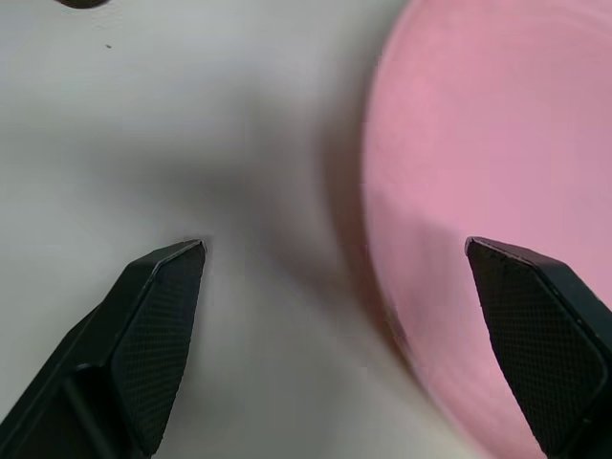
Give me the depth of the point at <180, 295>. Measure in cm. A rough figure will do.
About 8 centimetres.
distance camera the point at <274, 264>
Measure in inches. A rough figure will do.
It's about 5 inches away.
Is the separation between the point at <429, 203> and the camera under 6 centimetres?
No.
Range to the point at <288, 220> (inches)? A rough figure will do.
Depth: 5 inches.
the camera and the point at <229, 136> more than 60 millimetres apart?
Yes.
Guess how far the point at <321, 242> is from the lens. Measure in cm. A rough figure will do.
Approximately 12 centimetres.
